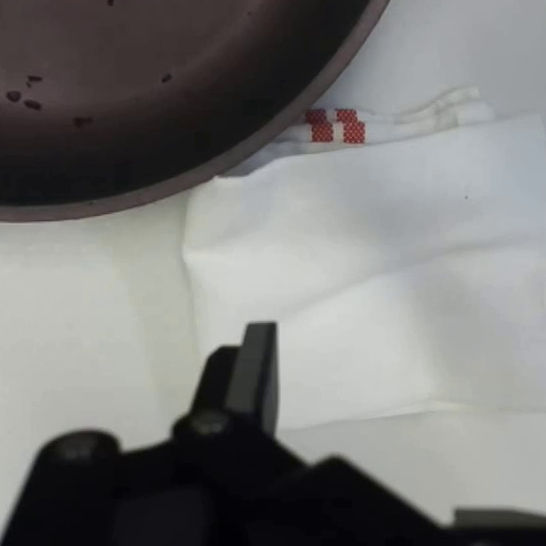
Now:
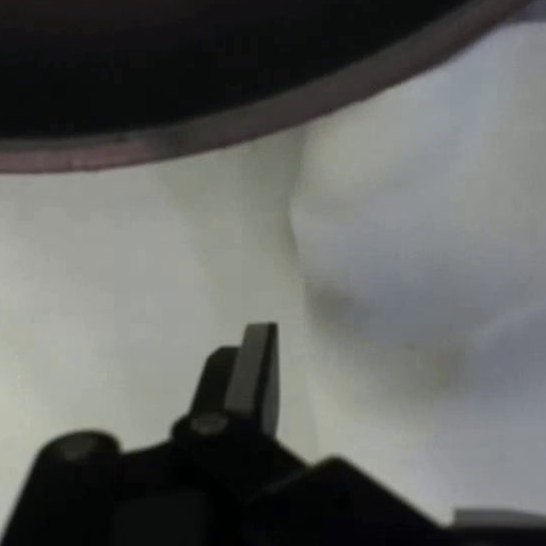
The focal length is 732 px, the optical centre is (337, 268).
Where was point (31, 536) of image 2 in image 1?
on the gripper
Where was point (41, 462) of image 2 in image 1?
on the gripper
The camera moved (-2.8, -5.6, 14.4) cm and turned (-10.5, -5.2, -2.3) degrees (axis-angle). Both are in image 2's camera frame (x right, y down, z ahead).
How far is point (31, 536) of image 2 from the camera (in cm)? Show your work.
In image 1: it moves with the camera, so can't triangulate
Depth ≈ 8.9 cm
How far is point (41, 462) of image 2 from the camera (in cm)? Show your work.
In image 1: it moves with the camera, so can't triangulate
Depth ≈ 10.3 cm
